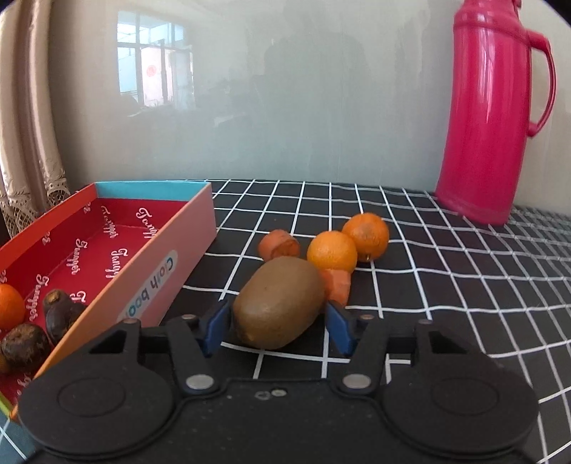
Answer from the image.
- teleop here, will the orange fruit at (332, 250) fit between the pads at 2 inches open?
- yes
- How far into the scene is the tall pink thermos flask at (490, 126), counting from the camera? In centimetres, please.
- Its depth is about 23.4 centimetres.
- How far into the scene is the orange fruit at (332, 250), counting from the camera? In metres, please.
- Roughly 0.185 metres from the viewpoint.
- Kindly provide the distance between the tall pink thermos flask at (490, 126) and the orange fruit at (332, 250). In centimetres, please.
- Looks like 28.4 centimetres.
